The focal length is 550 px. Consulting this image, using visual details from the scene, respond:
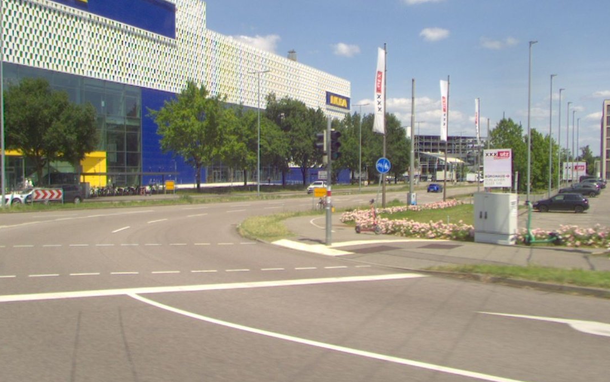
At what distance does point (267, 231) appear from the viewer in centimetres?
1925

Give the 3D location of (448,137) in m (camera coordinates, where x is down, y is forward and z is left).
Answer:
(-4.60, 49.89, -12.68)

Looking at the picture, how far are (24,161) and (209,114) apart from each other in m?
22.3

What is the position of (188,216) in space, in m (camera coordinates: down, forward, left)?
(1.43, 31.22, 6.76)

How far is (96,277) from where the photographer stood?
962 centimetres

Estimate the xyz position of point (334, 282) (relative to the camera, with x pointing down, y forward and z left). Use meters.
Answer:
(1.50, 9.37, -0.49)

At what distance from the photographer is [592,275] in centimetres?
902

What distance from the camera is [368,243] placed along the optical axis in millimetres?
15950

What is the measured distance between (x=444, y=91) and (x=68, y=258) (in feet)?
139

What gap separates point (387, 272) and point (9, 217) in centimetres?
2271

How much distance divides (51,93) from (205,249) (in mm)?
44280

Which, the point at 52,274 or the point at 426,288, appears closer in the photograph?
the point at 426,288

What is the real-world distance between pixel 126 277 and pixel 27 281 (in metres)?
1.64

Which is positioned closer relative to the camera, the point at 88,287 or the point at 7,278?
the point at 88,287

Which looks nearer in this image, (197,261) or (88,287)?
(88,287)

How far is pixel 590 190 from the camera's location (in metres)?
67.2

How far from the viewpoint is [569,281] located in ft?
28.7

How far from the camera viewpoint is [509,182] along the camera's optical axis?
212 ft

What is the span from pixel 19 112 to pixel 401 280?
44934mm

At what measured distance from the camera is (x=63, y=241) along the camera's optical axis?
16.3 m

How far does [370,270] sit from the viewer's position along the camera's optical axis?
11198 millimetres

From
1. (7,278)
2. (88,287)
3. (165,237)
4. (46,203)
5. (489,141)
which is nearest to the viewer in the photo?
(88,287)

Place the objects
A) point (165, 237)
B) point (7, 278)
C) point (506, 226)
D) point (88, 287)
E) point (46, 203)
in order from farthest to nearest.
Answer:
point (46, 203) → point (165, 237) → point (506, 226) → point (7, 278) → point (88, 287)
